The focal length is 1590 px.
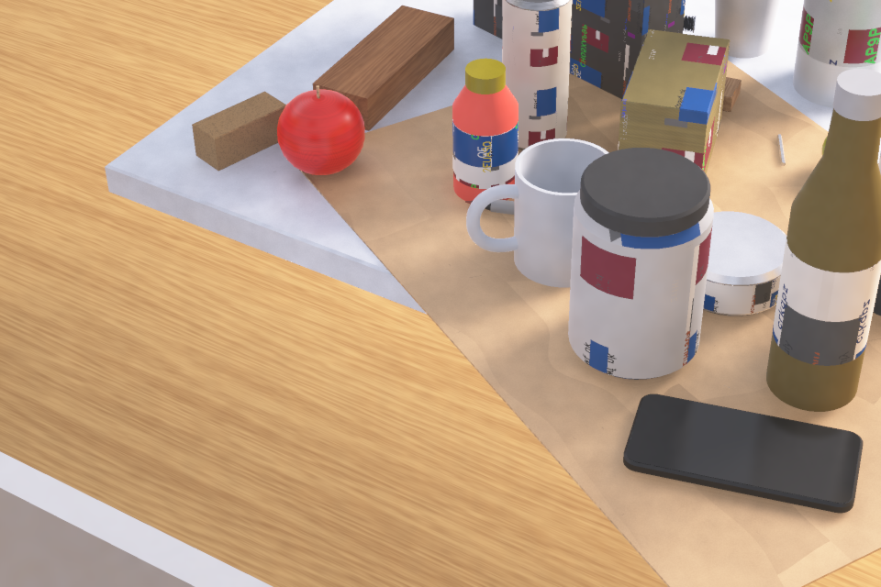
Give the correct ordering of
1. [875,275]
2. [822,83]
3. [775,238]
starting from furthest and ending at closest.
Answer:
[822,83], [775,238], [875,275]

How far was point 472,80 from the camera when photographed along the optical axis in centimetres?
116.9

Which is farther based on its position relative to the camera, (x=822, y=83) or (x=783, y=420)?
(x=822, y=83)

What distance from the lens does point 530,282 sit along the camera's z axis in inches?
45.16

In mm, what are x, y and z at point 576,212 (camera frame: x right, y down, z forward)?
(87, -52, 1017)

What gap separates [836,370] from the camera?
3.326 ft

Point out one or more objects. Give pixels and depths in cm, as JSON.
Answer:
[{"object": "phone", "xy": [745, 452], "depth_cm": 99.6}, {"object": "jar", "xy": [640, 262], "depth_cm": 99.4}]

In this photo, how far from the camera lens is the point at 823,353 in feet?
3.296

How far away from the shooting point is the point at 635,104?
1188 mm

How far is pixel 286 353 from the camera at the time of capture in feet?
6.646

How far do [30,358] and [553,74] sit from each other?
1.033 meters

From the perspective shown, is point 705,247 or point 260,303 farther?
point 260,303

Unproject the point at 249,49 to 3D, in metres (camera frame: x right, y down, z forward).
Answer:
(-0.316, -0.403, 2.626)

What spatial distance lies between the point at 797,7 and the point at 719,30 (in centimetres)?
11.5

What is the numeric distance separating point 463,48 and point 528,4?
0.221 metres

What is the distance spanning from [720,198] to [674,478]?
12.23 inches

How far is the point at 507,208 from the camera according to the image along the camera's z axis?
120.6 cm

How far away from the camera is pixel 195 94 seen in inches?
99.25
